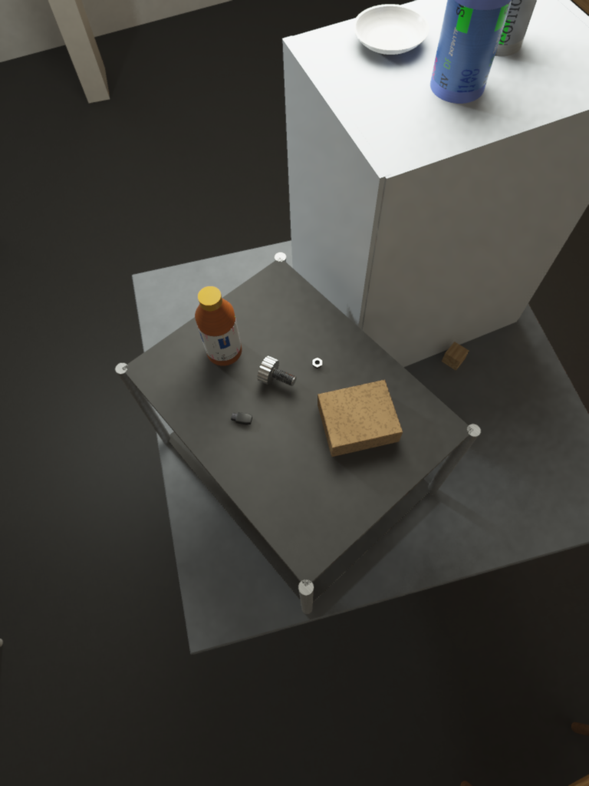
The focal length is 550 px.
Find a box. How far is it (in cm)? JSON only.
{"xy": [359, 417], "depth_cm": 73.3}
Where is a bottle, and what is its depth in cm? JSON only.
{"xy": [218, 327], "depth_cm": 72.6}
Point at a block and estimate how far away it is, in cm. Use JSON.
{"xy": [455, 355], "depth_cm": 111.0}
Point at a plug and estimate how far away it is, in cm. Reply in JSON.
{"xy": [241, 418], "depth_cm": 76.7}
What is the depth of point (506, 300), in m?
1.068
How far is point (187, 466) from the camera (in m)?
1.057
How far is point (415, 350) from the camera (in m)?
1.092
